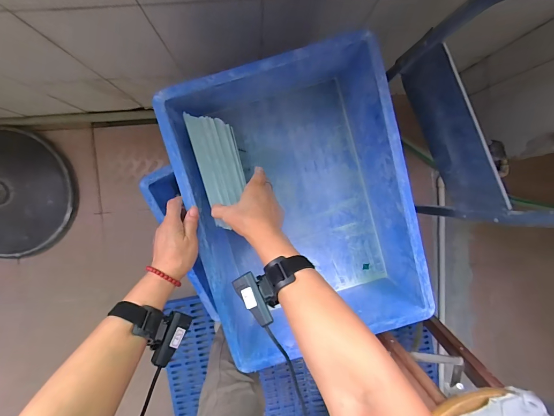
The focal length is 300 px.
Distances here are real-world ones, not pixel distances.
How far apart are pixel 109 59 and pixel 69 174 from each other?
1.903 feet

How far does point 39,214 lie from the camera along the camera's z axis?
107.8 centimetres

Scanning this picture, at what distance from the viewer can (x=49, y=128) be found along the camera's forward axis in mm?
1052

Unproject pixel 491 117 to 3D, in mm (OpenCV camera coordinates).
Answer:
(606, -256, 856)

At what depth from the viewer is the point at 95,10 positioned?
51.0 cm

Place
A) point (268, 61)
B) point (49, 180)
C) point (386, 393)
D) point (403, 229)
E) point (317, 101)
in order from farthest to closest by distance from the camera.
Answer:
point (49, 180) → point (317, 101) → point (403, 229) → point (268, 61) → point (386, 393)

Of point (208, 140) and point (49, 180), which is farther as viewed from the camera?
point (49, 180)

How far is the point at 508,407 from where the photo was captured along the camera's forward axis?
1.699 ft

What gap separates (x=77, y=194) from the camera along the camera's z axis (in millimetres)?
1082

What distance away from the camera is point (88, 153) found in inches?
42.36

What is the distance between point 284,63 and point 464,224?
0.958m

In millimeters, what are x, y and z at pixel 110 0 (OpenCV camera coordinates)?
(-264, -328, 478)

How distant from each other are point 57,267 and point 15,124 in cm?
51.0

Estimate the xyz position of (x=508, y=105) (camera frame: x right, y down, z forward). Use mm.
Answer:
(616, -272, 806)

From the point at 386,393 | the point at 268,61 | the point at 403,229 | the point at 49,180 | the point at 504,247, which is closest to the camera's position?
the point at 386,393

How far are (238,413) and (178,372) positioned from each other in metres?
0.604

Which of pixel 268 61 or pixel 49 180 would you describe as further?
pixel 49 180

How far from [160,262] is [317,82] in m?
0.438

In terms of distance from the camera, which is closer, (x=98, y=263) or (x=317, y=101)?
(x=317, y=101)

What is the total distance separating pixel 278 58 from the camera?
1.463ft

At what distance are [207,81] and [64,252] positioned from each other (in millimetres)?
1004

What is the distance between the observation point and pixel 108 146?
107.9cm

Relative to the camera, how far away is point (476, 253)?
1.628 meters
